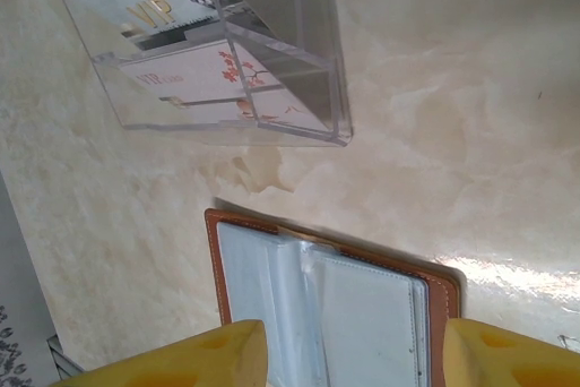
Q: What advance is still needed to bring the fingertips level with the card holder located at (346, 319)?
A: approximately 8.6 cm
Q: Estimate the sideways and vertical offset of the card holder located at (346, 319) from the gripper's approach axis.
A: left 0.3 cm and down 7.7 cm
